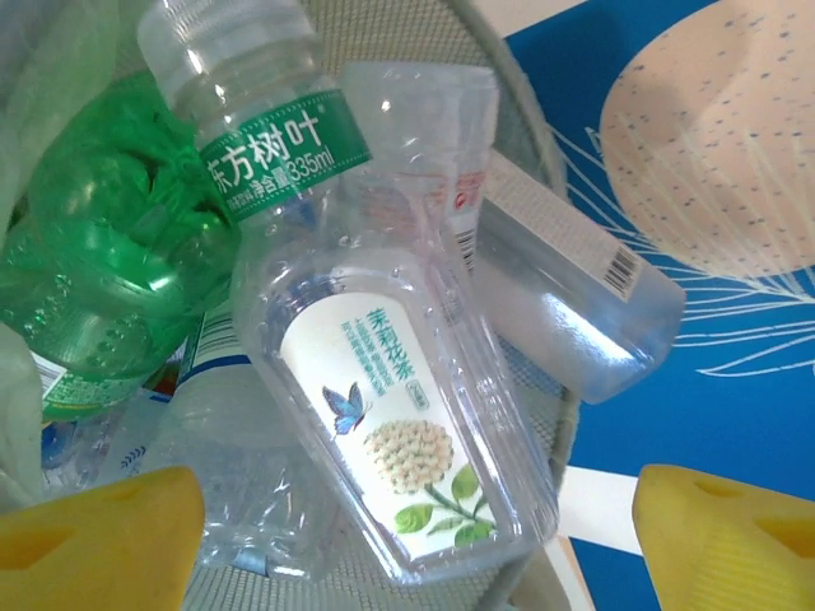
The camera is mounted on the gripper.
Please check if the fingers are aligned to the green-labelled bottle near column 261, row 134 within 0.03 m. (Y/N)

N

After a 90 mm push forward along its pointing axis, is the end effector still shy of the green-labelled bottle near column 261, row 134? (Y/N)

N

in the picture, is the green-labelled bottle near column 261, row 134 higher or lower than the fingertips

higher

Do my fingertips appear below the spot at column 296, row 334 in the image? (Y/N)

Y

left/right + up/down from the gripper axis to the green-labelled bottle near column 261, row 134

0.035 m left and 0.058 m up

